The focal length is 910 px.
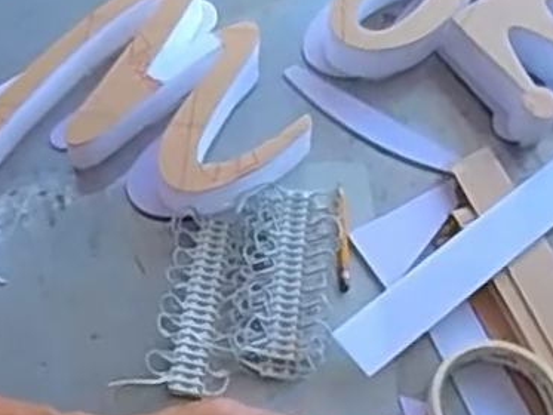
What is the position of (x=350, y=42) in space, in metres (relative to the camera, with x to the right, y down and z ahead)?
(0.060, -0.143, 0.786)

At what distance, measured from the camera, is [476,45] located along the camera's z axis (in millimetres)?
798

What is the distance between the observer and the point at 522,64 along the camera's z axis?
0.797 m

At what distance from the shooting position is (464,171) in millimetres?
764

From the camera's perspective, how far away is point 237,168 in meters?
0.708

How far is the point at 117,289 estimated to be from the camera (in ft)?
2.273

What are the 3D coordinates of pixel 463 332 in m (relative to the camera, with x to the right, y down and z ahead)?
(0.129, 0.087, 0.696)

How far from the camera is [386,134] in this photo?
787mm

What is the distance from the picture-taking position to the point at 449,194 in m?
0.760

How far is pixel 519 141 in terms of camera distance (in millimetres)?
801

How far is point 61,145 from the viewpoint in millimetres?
747

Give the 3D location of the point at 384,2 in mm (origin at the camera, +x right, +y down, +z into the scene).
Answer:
(95, -187, 833)
